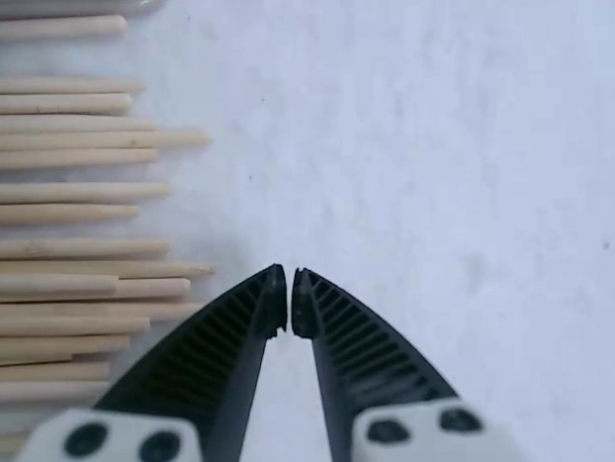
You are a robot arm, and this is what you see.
Would the wooden chopsticks at pixel (81,190) be more than 4 inches from the camera in this shot? True or false?
Answer: true
please estimate depth for the spot at pixel (134,440)
Tell me briefly.
Answer: 2.9 inches or so.
Range to the spot at pixel (122,248)? Tell me briefly.
Answer: Its depth is about 5.6 inches.
Please give distance of the spot at pixel (597,135) from the wooden chopsticks at pixel (81,190). Tell me briefly.
Answer: It's about 7.9 inches.
Compute the depth of the spot at pixel (134,446) in camera coordinates. Tell me briefly.
Answer: It's about 2.8 inches away.
Is the spot at pixel (72,364) nearer to the camera than the spot at pixel (160,30), or the other way round? Tell me briefly.
Answer: The spot at pixel (72,364) is closer.
